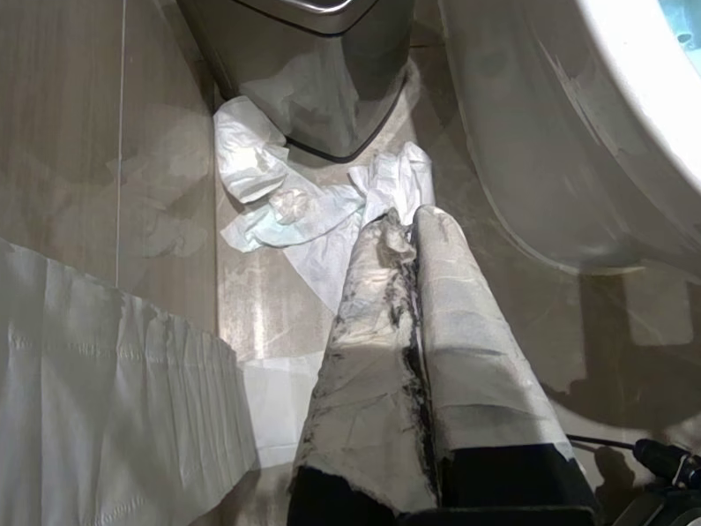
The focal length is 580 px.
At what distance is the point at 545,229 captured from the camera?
0.630 m

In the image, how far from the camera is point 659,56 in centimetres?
30.4

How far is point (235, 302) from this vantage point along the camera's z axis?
69.3 cm

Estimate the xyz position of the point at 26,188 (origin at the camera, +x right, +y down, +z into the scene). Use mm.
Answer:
(-177, -41, 311)

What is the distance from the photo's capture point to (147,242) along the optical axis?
48.7cm

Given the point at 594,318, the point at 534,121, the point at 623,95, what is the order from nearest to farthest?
the point at 623,95 → the point at 534,121 → the point at 594,318

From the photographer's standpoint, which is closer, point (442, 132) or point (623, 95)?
point (623, 95)

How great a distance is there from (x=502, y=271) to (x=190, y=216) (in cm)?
37.0

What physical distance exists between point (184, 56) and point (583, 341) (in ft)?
1.846

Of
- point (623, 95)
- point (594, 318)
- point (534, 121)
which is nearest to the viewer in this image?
point (623, 95)

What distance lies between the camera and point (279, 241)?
2.326 feet

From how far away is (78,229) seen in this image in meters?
0.369

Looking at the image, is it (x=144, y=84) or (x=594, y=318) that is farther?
(x=594, y=318)

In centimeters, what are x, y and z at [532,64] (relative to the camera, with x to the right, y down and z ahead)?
(14.1, -15.3, 44.0)

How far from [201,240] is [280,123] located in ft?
0.576

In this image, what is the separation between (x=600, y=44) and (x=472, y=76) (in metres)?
0.362

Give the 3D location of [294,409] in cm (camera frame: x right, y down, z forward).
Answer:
(-6.5, 16.8, 65.8)

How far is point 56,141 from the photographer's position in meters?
0.347

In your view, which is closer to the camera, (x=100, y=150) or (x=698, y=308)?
(x=100, y=150)

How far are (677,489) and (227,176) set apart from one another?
562 mm

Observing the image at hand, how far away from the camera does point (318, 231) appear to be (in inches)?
28.00

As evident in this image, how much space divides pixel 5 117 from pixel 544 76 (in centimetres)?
34.7

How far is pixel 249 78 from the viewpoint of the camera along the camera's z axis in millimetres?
624
